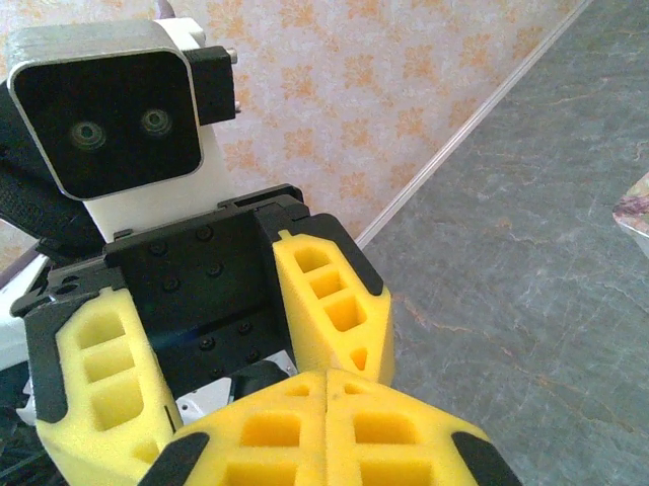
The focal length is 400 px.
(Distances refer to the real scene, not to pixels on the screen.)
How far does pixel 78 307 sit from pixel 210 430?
6.8 centimetres

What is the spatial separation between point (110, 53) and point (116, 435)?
8.7cm

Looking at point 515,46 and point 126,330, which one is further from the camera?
point 515,46

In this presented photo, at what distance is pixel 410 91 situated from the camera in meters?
0.628

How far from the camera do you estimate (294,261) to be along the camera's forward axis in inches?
4.90

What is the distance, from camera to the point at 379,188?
708 millimetres

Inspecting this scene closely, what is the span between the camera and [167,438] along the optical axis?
8.4 cm

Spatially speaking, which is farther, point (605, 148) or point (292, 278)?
point (605, 148)

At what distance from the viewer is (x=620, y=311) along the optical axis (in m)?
0.326

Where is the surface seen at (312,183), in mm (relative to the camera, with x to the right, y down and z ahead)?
(-27, -95, 673)

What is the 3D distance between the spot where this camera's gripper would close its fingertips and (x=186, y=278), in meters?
0.072

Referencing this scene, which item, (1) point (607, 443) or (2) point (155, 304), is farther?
(1) point (607, 443)

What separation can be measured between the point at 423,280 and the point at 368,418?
451 mm

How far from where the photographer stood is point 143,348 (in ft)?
0.326

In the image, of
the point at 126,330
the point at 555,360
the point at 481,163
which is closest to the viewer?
the point at 126,330

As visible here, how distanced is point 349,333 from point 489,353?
339 mm

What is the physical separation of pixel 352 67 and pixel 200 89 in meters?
0.519

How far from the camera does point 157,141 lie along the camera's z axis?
114 mm

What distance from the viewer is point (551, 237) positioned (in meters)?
0.403

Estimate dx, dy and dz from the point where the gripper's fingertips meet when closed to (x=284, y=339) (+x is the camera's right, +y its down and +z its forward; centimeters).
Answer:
(-1.8, 0.5, 6.5)

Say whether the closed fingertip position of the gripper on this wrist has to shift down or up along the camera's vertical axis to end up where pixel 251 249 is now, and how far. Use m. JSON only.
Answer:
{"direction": "up", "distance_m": 0.032}

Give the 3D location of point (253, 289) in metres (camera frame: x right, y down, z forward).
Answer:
(-0.029, 0.019, 0.152)

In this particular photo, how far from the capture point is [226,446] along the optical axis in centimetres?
6.1

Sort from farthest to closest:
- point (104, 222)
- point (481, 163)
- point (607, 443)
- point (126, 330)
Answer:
point (481, 163)
point (607, 443)
point (104, 222)
point (126, 330)

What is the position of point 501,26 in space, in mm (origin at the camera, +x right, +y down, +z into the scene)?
(267, -329, 606)

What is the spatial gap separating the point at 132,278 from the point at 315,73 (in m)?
0.520

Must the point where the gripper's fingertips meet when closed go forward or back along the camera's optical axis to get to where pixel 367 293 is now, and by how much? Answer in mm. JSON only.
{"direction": "forward", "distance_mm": 22}
